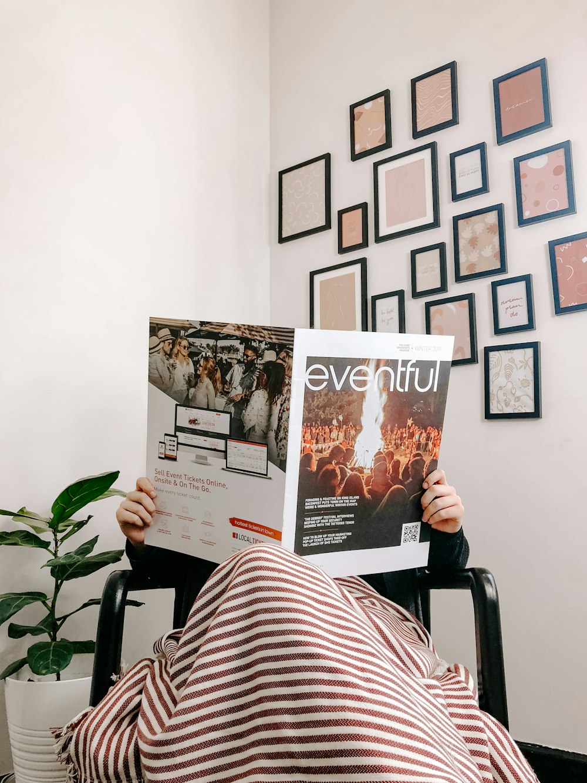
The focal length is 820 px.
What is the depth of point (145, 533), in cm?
128.6
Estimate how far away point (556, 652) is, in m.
1.632
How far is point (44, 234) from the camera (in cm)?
171.7
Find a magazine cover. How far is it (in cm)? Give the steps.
Location: (363, 446)
Edge pixels: (348, 573), (377, 333)
Span in pixels = sqrt((377 - 348)**2 + (573 - 333)**2) = 242 px
Real span ~ 35.1 cm
Depth = focal length * real span / span in pixels = 820 * 35.1 / 242 = 118.9 cm
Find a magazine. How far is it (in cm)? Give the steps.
Location: (293, 440)
Edge pixels: (148, 426), (437, 454)
Span in pixels = sqrt((437 - 148)**2 + (454 - 426)**2) = 290 px
Real span ~ 42.3 cm
Depth = focal length * real span / span in pixels = 820 * 42.3 / 290 = 119.6 cm
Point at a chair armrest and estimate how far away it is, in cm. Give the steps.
Location: (482, 632)
Edge pixels: (455, 571), (507, 728)
Span in pixels = sqrt((507 - 455)**2 + (728 - 571)**2) = 165 px
Real span ~ 22.7 cm
Depth = focal length * real span / span in pixels = 820 * 22.7 / 165 = 112.8 cm
